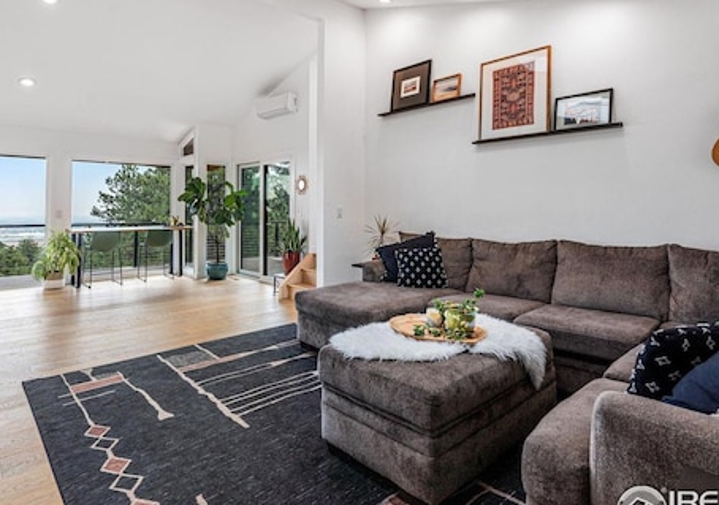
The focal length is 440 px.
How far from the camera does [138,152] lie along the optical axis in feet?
21.9

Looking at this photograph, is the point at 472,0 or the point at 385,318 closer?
the point at 385,318

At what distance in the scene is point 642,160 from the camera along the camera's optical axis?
3.34 meters

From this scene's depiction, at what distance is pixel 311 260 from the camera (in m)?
5.26

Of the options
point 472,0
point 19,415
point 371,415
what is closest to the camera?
point 371,415

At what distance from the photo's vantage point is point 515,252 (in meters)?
3.66

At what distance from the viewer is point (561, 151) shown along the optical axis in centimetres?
366

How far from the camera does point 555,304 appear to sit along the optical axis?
3.29 m

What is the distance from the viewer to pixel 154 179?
23.5 ft

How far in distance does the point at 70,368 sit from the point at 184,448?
149cm

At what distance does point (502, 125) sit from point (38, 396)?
12.8ft

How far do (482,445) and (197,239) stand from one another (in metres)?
5.89

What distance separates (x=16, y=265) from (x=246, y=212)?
3479mm

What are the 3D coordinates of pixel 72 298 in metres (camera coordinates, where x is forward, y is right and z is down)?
(5.13, -3.57, 0.57)

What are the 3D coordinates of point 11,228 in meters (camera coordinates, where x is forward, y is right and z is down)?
(5.85, -5.05, -0.34)

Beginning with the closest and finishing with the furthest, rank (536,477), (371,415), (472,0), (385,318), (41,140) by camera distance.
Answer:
1. (536,477)
2. (371,415)
3. (385,318)
4. (472,0)
5. (41,140)

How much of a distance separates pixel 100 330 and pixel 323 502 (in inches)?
121

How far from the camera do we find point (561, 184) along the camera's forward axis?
12.1ft

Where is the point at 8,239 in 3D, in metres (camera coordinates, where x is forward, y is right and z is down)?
(5.88, -5.12, -0.18)

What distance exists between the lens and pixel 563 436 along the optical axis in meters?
1.45

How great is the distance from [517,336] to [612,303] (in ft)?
3.97

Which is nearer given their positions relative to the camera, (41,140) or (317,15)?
(317,15)

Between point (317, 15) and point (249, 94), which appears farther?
point (249, 94)
